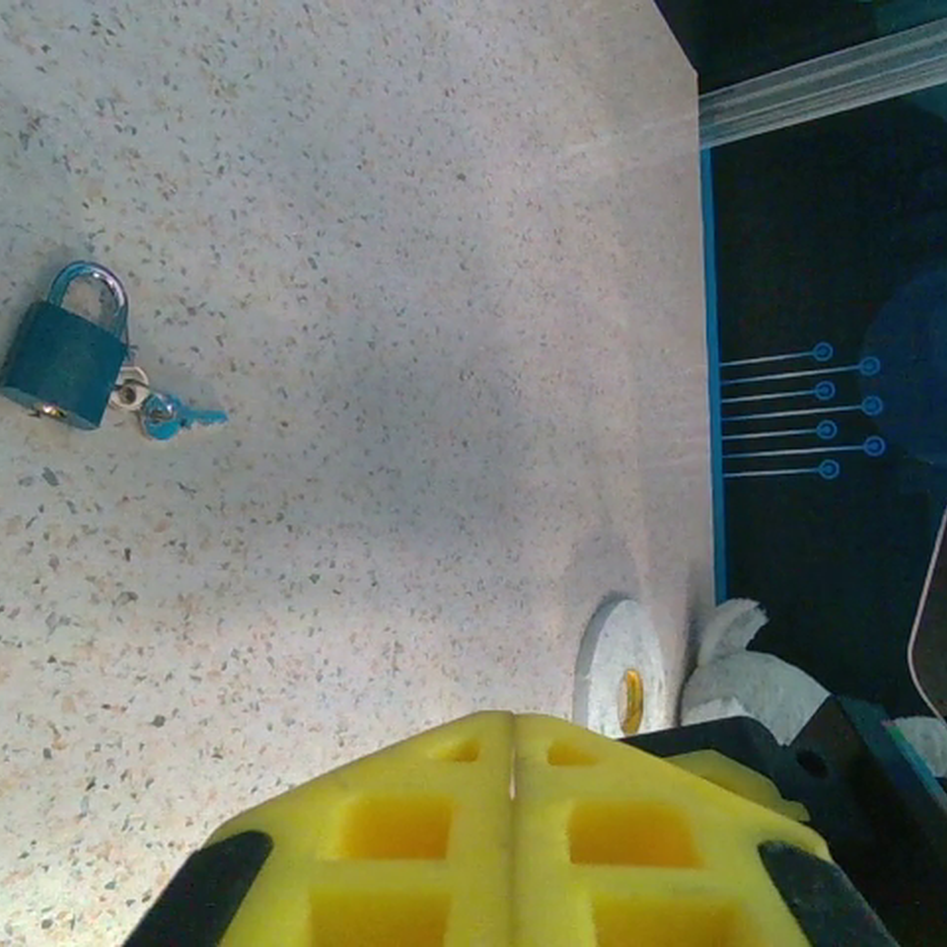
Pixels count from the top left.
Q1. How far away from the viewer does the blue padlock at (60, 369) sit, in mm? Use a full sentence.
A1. Along the camera's viewing axis, the blue padlock at (60, 369) is 187 mm out.

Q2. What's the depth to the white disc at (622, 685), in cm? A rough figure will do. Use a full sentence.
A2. The range from the camera to the white disc at (622, 685) is 48 cm.

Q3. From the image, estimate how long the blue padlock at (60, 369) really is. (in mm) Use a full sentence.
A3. Along its longest axis, the blue padlock at (60, 369) measures 42 mm.

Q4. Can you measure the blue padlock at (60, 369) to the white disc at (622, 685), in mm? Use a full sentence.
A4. A string stretched from the blue padlock at (60, 369) to the white disc at (622, 685) would measure 384 mm.

